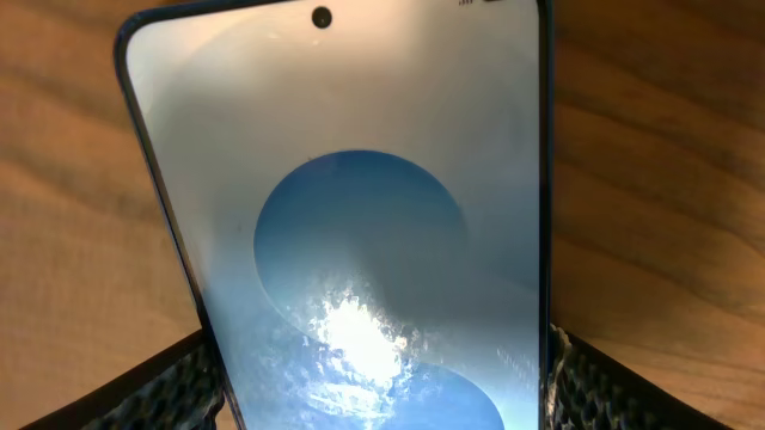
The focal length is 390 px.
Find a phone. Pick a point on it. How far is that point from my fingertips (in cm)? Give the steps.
Where the fingertips would meet: at (382, 352), depth ≈ 9.5 cm
Phone: at (341, 117), depth ≈ 7.1 cm
Forward = object depth - fingertip depth = 7.1 - 9.5 = -2.4 cm
Right of the fingertips ≈ -0.7 cm
Down from the fingertips ≈ -5.2 cm
Straight-line distance = sqrt(forward^2 + right^2 + down^2) = sqrt((-2.4)^2 + (-0.7)^2 + (-5.2)^2) = 5.8 cm
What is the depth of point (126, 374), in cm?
6.9
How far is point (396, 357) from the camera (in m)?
0.084
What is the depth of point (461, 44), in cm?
6.8
